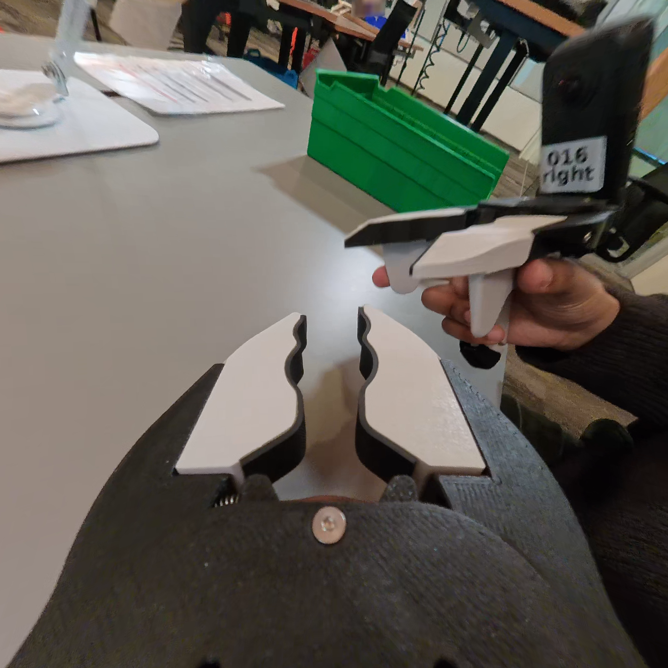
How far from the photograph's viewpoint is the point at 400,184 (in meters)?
0.405

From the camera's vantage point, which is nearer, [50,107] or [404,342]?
[404,342]

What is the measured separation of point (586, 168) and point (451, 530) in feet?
0.754

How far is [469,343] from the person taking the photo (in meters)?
0.229

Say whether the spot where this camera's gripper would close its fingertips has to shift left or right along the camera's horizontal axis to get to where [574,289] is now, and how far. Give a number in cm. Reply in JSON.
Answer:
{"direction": "right", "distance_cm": 15.0}

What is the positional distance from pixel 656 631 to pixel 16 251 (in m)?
0.459

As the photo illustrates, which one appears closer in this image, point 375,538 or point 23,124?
point 375,538

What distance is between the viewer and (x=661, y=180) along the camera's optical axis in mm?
1526

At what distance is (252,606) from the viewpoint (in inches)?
1.62

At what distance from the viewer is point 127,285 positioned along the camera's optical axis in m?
0.206

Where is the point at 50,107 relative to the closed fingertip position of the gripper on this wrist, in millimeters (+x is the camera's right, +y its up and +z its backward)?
(-292, 224, -146)

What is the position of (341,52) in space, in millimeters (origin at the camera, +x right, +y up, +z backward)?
(68, 2678, -2668)

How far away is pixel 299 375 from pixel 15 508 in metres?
0.140

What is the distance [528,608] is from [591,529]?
256 millimetres

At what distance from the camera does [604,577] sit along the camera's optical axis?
0.183m

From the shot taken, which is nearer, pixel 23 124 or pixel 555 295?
pixel 555 295

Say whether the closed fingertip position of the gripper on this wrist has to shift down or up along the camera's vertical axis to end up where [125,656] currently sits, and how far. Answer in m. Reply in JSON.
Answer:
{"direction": "down", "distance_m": 0.053}

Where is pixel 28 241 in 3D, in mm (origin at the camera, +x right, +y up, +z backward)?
(-219, 66, -201)

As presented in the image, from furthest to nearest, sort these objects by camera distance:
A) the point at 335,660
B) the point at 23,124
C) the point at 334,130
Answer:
the point at 334,130 > the point at 23,124 > the point at 335,660

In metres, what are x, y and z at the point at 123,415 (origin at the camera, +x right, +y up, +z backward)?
(-0.117, -0.045, -0.156)

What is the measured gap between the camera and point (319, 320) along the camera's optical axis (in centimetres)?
24.8

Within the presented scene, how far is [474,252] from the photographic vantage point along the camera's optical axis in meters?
0.123

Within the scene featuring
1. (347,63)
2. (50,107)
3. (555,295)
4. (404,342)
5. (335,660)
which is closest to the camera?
(335,660)

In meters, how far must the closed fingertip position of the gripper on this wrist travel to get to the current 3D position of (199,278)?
0.146

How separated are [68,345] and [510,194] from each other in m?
4.402

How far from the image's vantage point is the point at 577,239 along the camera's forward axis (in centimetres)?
13.4

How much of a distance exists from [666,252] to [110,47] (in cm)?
432.0
